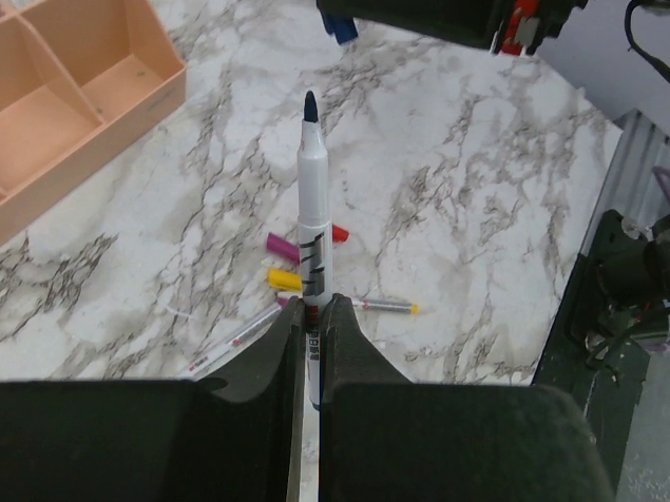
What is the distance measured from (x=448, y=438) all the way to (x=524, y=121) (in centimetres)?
57.4

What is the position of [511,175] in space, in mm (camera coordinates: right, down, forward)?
(207, -89, 484)

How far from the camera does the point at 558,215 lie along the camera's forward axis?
1.608 ft

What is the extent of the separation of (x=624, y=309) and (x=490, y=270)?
0.175 meters

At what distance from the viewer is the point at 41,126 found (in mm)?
295

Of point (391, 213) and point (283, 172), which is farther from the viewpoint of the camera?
point (391, 213)

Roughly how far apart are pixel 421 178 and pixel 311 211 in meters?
0.341

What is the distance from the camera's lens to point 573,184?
519mm

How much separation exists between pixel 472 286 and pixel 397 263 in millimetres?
85

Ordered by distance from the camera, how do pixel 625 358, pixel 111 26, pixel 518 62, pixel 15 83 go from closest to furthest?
pixel 15 83, pixel 111 26, pixel 625 358, pixel 518 62

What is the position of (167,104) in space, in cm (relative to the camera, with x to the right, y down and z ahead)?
(-14.1, -12.2, 34.7)

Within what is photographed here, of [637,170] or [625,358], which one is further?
[637,170]

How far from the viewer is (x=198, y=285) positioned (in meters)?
0.323

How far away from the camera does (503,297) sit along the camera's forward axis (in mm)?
423

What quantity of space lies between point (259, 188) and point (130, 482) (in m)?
0.349

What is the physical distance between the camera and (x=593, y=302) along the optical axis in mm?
453

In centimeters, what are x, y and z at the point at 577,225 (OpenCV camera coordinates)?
(29.5, -3.1, 49.6)

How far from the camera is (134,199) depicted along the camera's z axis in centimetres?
32.7

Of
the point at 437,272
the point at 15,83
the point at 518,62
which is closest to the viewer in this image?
the point at 15,83

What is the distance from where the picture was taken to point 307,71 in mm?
428

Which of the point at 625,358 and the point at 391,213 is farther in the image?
the point at 625,358

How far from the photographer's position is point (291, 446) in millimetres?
67

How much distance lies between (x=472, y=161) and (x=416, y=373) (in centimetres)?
24.9
